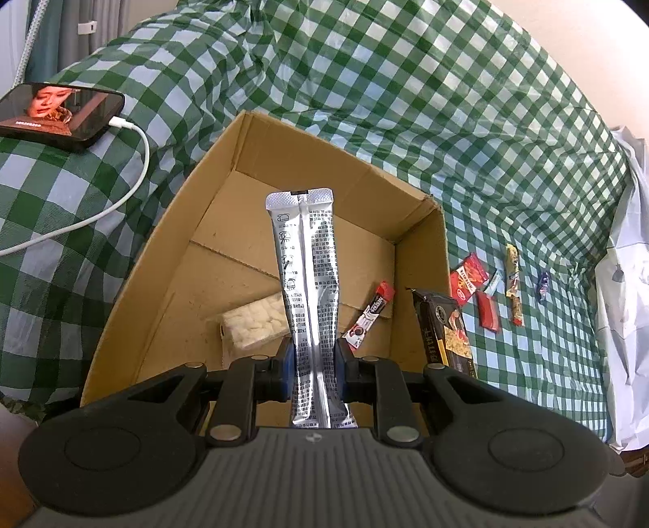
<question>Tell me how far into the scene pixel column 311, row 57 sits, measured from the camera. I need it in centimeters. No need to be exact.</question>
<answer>47 centimeters.</answer>
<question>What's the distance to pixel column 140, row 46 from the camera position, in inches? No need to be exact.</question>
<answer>10 inches.</answer>
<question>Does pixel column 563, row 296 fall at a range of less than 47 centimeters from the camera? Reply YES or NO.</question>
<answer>NO.</answer>
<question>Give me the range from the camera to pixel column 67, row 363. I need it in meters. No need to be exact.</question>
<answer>0.18 meters.</answer>
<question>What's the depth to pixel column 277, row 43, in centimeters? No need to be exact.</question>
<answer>45 centimeters.</answer>
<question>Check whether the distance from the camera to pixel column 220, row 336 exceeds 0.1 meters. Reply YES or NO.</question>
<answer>YES.</answer>
